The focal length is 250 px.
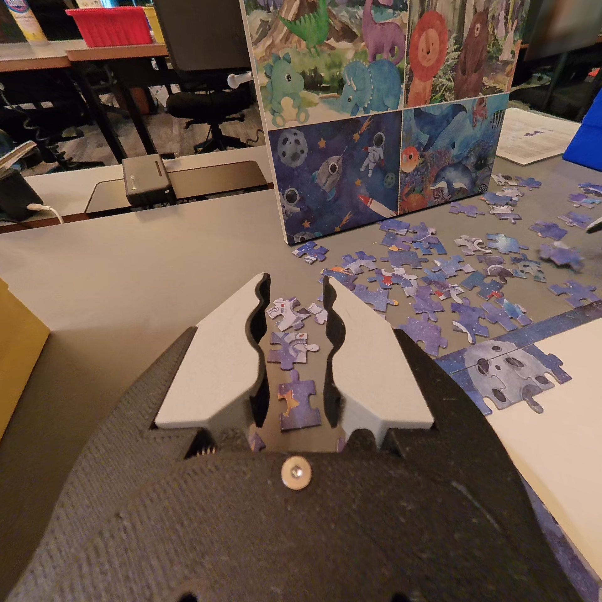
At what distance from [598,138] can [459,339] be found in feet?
1.494

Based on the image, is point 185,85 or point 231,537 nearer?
point 231,537

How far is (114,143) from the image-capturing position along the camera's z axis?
4.950 ft

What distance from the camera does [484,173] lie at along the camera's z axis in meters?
0.341

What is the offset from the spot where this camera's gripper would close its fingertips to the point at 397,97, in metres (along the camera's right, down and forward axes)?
(0.099, -0.194, 0.106)

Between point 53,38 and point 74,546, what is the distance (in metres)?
3.060

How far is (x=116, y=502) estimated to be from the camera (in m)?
0.049

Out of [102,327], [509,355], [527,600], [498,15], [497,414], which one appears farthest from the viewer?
[498,15]

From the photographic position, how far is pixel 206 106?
171.2 cm

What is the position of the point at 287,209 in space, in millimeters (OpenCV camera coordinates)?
(-15, -97, 268)

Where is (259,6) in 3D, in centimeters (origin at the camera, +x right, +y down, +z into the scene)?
(-3.2, -22.5, 19.2)

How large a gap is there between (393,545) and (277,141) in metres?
0.274

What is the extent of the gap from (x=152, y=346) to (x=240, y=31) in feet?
0.904

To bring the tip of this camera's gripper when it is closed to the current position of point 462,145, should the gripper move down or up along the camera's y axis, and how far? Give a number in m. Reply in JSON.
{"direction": "up", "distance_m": 0.176}

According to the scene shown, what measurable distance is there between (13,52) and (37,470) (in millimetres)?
1936

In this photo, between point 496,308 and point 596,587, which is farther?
point 496,308

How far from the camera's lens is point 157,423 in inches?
2.46

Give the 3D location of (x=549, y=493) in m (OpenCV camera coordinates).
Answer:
(0.139, 0.108, 0.141)

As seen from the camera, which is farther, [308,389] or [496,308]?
[496,308]

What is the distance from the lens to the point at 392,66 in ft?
0.803

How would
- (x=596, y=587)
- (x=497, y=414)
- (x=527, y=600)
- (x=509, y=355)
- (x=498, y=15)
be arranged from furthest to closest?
1. (x=498, y=15)
2. (x=509, y=355)
3. (x=497, y=414)
4. (x=596, y=587)
5. (x=527, y=600)

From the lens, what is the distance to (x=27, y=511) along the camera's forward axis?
14.1 cm

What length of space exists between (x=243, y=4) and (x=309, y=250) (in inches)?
7.78

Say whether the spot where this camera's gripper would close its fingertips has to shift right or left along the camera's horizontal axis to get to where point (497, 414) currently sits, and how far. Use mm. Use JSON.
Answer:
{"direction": "right", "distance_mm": 131}

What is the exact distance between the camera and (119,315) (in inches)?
9.06

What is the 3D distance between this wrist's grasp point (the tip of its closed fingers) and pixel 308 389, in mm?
84

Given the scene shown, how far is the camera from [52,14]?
6.017ft
